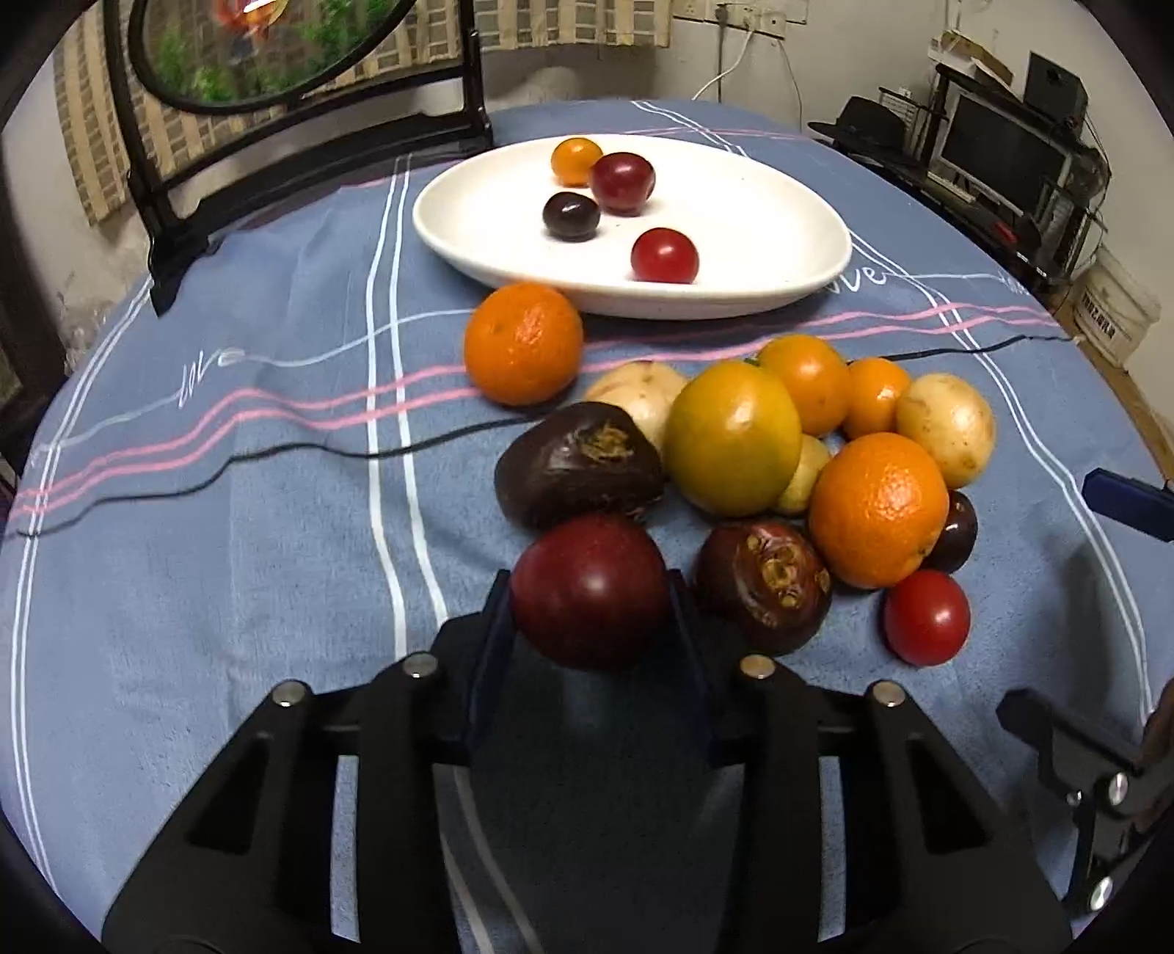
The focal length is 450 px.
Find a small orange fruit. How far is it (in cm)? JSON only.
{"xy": [523, 336], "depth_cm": 14.4}
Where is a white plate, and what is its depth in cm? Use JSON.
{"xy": [768, 240], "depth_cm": 23.8}
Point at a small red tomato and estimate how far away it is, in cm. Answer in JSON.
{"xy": [927, 610], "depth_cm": 9.6}
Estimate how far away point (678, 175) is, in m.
0.288
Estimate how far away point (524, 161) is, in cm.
27.9
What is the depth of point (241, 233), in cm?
30.3
